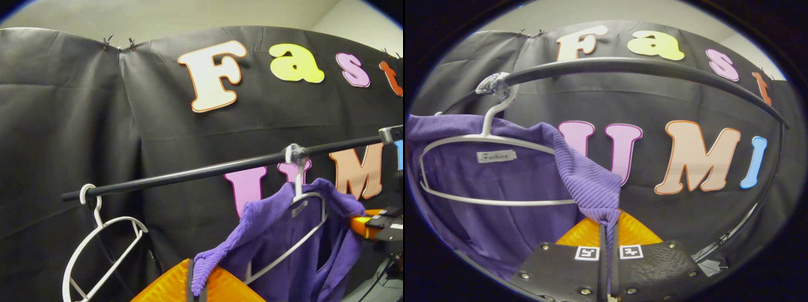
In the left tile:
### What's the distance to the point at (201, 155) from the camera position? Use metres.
0.644m

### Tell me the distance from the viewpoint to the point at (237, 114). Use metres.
0.626m

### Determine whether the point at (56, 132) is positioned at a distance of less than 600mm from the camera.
Yep

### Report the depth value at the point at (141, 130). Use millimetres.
664mm

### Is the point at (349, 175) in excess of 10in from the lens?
Yep

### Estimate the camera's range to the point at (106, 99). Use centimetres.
56.2cm

